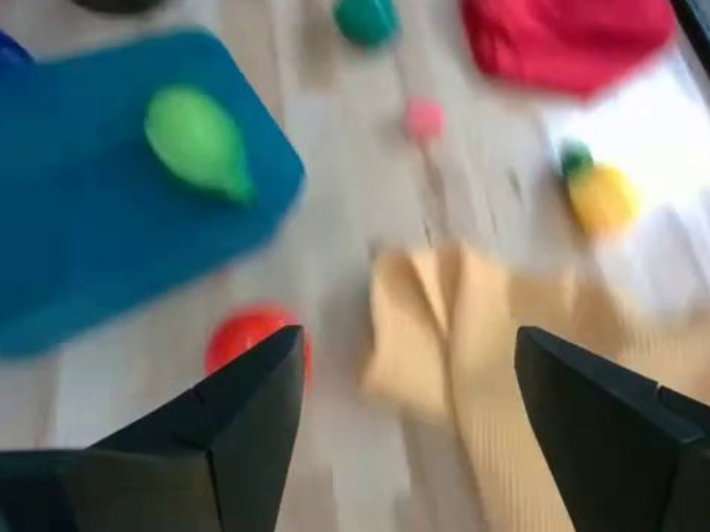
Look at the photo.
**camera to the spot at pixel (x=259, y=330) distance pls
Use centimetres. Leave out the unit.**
24

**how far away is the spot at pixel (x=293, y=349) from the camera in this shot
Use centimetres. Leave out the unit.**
9

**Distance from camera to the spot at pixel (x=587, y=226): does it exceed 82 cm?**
no

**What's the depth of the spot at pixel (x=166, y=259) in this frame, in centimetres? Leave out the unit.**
24

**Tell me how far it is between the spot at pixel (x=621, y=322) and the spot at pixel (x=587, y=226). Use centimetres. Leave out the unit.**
11

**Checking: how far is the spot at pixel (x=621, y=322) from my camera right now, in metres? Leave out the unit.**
0.27

